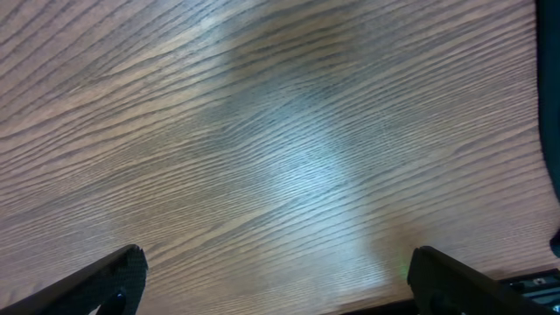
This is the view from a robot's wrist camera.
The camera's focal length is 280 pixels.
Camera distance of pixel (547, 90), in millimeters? around 198 millimeters
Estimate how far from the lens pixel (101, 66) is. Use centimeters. around 20.2 centimeters
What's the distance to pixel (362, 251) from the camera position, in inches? around 11.8 inches
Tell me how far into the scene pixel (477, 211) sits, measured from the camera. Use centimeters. around 26.5 centimeters
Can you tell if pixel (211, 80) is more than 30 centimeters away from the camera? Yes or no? no
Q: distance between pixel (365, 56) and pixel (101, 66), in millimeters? around 187 millimeters
